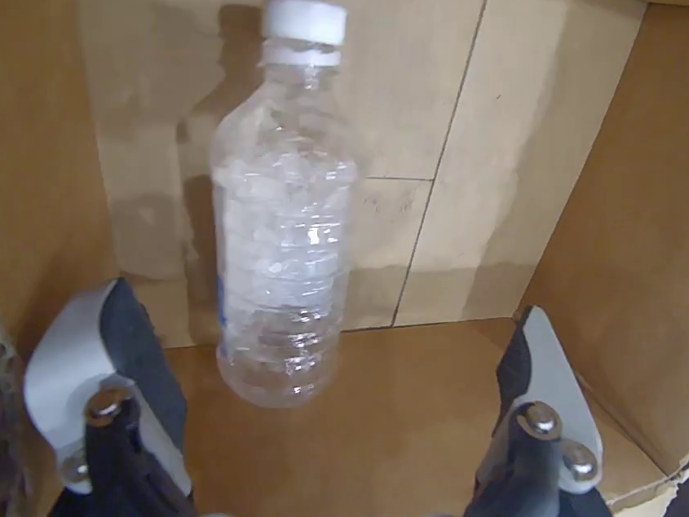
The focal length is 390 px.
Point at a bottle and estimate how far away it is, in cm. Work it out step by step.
Location: (286, 174)
Endpoints: (213, 204), (352, 200)
Size in the image = sqrt((352 - 213)^2 + (204 - 200)^2) = 139 px
True size: about 5.9 cm
Depth = focal length * true size / size in the image = 390 * 5.9 / 139 = 16.6 cm
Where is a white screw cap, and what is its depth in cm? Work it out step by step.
Location: (301, 19)
Endpoints: (264, 15), (345, 25)
Size in the image = sqrt((345 - 264)^2 + (25 - 15)^2) = 82 px
True size: about 2.9 cm
Depth = focal length * true size / size in the image = 390 * 2.9 / 82 = 13.8 cm
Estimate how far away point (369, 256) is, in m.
0.25
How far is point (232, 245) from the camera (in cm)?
16.8
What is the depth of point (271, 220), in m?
0.16
